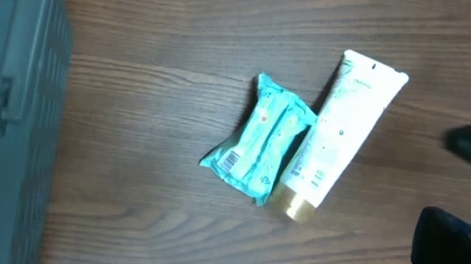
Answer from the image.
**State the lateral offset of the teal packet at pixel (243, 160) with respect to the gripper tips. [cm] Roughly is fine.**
5 right

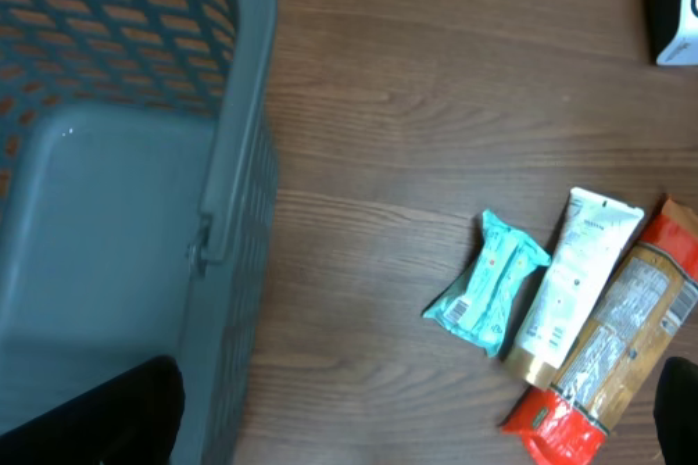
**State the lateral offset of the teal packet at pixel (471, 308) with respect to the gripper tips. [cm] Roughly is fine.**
6 right

